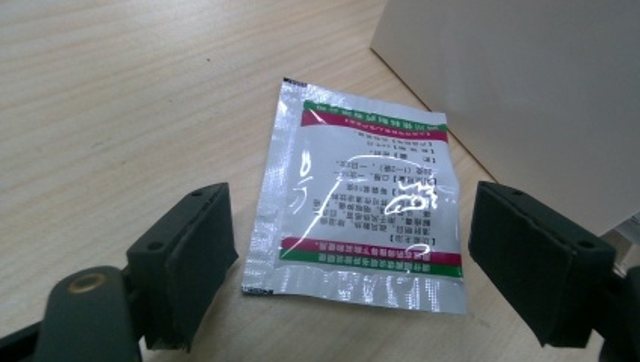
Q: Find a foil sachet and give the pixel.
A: (360,199)
